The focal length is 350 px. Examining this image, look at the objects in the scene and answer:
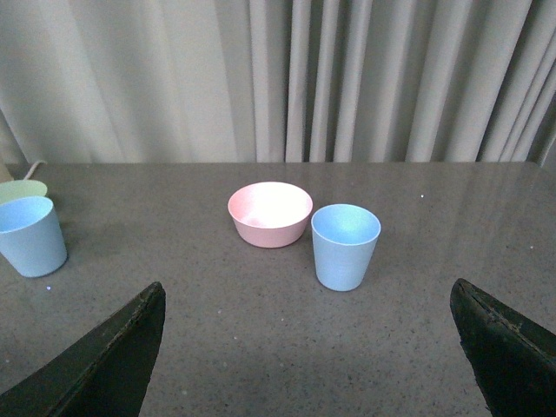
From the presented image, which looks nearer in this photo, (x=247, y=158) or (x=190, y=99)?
(x=190, y=99)

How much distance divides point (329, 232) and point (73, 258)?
34.8 cm

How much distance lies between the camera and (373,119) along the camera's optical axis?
68.5 cm

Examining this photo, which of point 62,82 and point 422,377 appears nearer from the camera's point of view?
point 422,377

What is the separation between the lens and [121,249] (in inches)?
19.05

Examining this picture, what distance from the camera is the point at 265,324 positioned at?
1.232ft

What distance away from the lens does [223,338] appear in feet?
1.185

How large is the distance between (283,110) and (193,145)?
0.666 ft

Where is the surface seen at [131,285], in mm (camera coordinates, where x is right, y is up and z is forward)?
(-181, -90, 426)

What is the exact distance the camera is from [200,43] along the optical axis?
59.1 cm

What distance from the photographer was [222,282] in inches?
16.83

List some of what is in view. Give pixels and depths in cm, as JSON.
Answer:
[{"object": "pink bowl", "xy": [270, 213], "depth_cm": 54.5}]

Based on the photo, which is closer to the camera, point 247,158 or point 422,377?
point 422,377

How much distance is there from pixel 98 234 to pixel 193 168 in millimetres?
242

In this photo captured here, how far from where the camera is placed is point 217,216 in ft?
1.807

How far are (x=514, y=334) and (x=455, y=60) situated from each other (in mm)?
648

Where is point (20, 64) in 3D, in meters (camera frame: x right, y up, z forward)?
(-0.476, 0.273, 0.633)

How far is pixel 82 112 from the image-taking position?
2.226 feet
